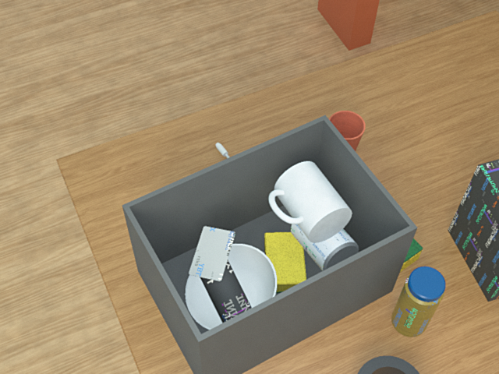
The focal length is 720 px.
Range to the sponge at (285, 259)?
1.274 m.
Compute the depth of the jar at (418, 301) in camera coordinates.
1.128 m, roughly.
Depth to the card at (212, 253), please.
It's 1.140 m away.
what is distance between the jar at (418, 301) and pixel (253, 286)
About 0.291 m apart.
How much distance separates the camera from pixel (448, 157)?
Somewhere near 1.459 m.
